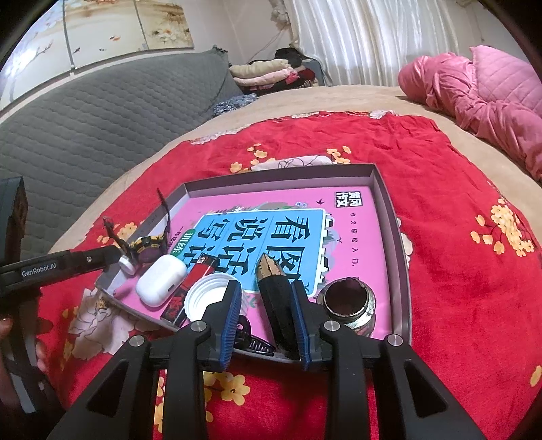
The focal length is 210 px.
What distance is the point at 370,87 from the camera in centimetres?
103.6

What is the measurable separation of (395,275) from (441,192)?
17.4cm

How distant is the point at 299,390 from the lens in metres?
0.105

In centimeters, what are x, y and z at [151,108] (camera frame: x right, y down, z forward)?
(-57.7, -61.8, 79.2)

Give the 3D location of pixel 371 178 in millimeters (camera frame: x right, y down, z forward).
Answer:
(132, -67, 234)

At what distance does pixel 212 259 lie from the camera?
19.6 cm

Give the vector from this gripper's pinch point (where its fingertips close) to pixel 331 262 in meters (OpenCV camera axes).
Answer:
(0.054, -0.011, 0.043)

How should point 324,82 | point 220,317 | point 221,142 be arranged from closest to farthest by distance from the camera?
point 220,317, point 221,142, point 324,82

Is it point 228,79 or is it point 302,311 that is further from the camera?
point 228,79

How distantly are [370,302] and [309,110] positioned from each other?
75.4 centimetres

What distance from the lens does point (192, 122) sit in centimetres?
105.1

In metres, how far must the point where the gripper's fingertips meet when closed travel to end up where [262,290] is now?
0.020

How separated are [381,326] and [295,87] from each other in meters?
1.897

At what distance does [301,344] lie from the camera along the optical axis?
0.074 meters

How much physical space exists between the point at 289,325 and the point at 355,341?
59 mm

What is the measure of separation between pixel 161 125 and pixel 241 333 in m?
1.089

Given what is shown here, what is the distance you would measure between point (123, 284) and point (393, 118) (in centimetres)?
61.5

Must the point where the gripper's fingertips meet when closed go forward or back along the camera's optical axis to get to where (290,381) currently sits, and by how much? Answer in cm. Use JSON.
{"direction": "back", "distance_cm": 1.8}

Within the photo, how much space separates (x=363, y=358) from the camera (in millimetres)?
62

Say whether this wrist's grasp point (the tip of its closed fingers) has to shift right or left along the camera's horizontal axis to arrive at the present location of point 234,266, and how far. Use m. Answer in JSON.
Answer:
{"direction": "left", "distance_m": 0.033}

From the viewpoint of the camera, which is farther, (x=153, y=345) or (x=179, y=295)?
(x=179, y=295)

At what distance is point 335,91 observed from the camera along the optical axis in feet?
3.219

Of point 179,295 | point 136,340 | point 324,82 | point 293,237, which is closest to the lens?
point 136,340

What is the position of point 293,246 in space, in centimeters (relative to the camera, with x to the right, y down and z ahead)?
(2.5, 1.4, 19.8)

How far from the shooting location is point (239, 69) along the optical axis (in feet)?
4.644

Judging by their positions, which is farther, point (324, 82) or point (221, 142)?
point (324, 82)

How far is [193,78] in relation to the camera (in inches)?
40.85
